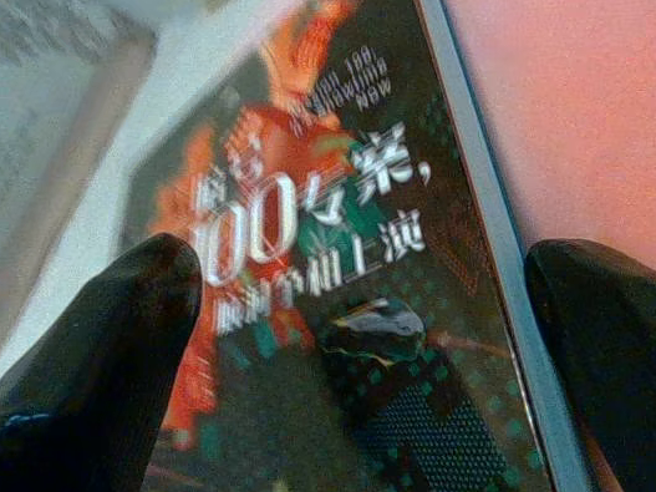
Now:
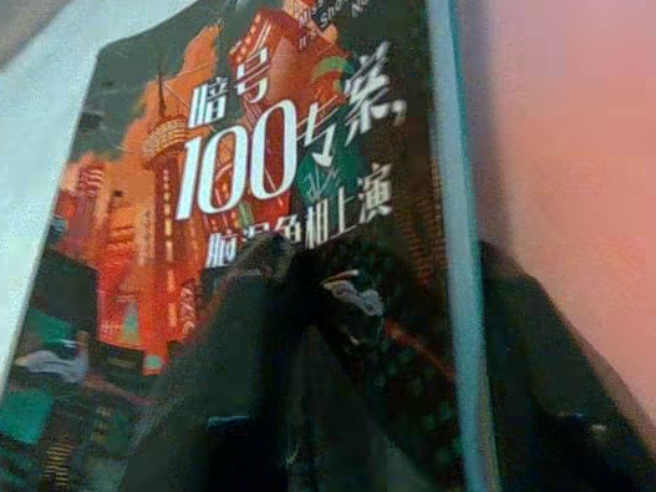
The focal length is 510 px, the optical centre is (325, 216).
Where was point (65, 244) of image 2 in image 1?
hidden
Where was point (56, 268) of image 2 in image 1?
hidden
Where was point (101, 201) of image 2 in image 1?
hidden
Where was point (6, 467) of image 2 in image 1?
out of view
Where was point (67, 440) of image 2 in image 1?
out of view
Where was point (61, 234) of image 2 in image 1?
hidden
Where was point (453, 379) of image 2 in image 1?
on the gripper
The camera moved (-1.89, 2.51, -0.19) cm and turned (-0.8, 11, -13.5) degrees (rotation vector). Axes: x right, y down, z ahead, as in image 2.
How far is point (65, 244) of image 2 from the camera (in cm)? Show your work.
Match in image 1: hidden, so can't triangulate
Estimated depth ≈ 17.4 cm
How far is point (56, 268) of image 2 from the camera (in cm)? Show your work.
Match in image 1: hidden, so can't triangulate
Estimated depth ≈ 17.5 cm
